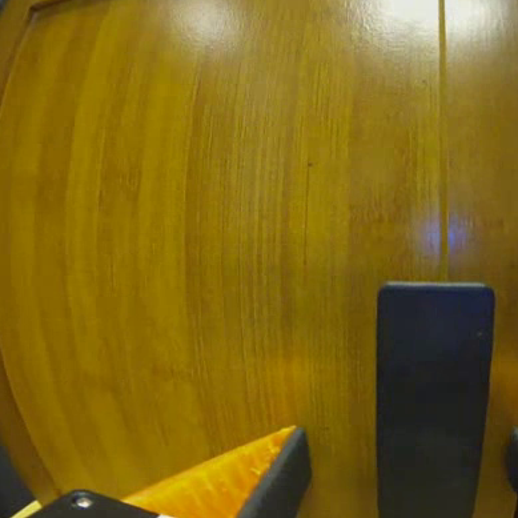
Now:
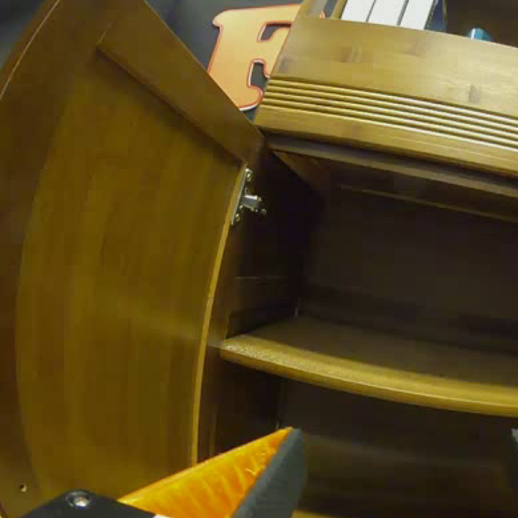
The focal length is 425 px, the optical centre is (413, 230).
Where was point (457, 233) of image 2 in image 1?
hidden
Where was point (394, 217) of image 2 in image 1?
hidden
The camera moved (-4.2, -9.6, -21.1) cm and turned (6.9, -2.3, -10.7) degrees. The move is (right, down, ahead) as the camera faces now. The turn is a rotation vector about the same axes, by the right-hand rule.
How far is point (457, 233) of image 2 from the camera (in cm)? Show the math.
In image 1: hidden, so can't triangulate
Estimated depth: about 66.6 cm
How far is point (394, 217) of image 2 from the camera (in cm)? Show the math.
In image 1: hidden, so can't triangulate
Estimated depth: about 66.4 cm
